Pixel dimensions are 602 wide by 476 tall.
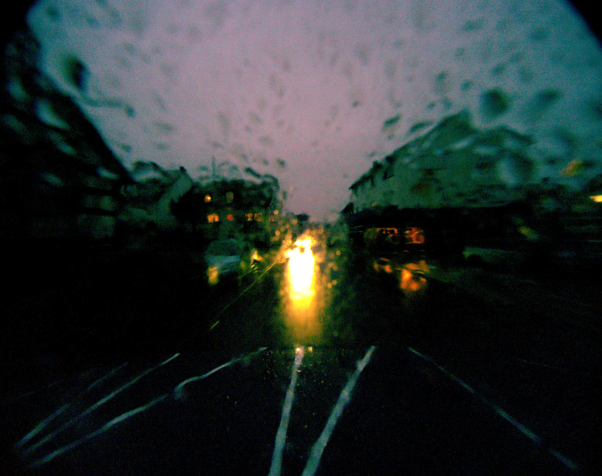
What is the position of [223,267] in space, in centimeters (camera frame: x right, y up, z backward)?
(-239, -82, -643)

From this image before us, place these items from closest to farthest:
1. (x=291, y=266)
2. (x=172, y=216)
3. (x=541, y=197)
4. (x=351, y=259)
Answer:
(x=291, y=266) < (x=351, y=259) < (x=172, y=216) < (x=541, y=197)

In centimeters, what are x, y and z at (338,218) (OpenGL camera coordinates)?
(1055, 644, -6107)

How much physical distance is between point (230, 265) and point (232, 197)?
101ft

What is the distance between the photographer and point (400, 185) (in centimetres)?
2071

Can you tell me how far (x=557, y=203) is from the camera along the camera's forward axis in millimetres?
38236

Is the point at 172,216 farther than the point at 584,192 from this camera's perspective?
No

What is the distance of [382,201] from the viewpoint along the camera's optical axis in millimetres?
24861

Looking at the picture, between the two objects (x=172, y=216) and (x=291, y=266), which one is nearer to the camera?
(x=291, y=266)

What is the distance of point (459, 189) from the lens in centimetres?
1971

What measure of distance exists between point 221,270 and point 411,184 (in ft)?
66.0

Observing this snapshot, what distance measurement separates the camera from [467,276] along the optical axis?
7840 mm

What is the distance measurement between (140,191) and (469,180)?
41.6 metres

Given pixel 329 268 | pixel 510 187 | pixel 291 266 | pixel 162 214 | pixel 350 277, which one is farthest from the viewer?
pixel 162 214

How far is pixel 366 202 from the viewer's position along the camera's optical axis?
98.8ft

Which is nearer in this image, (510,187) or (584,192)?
(510,187)

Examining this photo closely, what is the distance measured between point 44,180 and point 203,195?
25234 mm

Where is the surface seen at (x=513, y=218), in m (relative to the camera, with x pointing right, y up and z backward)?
(19.09, 1.99, -19.06)

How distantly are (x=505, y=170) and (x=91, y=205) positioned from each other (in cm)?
2859

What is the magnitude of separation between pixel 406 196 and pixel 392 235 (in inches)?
168

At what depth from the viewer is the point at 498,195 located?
63.5ft

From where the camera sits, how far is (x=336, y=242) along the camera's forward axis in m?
32.6

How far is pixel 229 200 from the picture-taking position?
3389 cm
